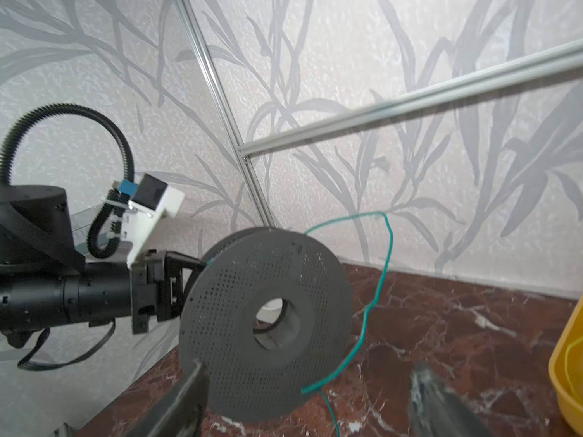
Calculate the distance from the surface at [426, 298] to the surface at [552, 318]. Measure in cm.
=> 20.4 centimetres
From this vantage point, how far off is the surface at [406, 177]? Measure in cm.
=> 60.1 centimetres
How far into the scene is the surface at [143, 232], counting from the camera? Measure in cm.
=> 28.1 centimetres
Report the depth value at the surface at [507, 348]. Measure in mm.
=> 412 millimetres
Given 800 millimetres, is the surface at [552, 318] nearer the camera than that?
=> yes
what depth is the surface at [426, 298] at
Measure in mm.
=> 564 millimetres
